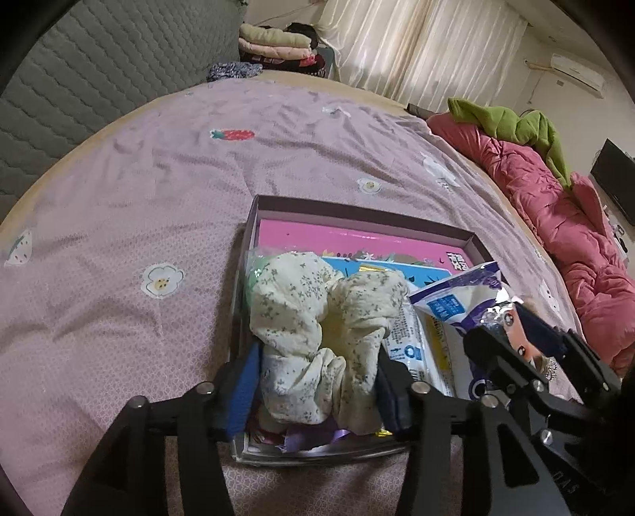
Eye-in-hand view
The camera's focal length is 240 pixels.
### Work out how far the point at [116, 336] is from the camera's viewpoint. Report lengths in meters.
0.137

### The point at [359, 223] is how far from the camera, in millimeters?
269

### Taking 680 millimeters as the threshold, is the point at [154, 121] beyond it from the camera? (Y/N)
N

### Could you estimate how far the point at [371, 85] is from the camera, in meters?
1.951

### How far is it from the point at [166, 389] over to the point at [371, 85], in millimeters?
2881

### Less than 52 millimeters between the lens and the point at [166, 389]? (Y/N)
N

